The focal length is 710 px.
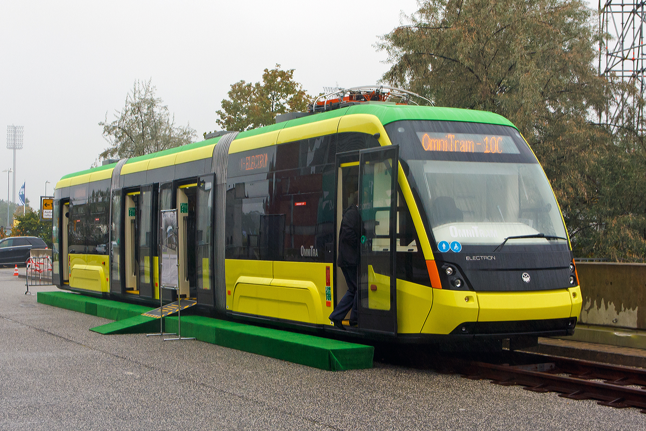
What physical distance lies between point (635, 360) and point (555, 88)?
1701cm

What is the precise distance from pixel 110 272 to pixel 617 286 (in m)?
11.6

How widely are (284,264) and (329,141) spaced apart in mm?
1965

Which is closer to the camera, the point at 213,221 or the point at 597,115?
the point at 213,221

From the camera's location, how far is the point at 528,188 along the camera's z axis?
881 centimetres

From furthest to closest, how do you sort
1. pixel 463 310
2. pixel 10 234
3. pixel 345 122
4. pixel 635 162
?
pixel 10 234, pixel 635 162, pixel 345 122, pixel 463 310

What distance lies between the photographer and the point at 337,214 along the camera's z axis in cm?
963

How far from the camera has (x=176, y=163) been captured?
14.3 metres

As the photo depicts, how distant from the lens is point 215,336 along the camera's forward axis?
11.3m

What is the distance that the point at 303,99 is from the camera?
47094 mm

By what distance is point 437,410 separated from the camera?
21.9 feet

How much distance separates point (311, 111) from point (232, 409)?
5.77 meters

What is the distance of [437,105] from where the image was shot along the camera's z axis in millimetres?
25188

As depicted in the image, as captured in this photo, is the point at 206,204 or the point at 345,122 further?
the point at 206,204

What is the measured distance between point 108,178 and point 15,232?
38705 millimetres

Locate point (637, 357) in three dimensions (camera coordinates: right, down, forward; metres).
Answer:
(3.85, 1.74, 8.76)

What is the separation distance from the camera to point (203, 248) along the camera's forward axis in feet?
42.4

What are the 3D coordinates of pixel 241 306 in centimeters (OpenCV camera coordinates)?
(-134, 149, 1170)

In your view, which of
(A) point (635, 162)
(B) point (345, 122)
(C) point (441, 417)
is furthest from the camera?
(A) point (635, 162)

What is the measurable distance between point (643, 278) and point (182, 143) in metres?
43.2

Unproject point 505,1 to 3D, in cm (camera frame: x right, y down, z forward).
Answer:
(614, -719, 2398)

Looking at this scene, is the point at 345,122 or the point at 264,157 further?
the point at 264,157

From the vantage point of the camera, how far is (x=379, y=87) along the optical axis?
38.2 ft
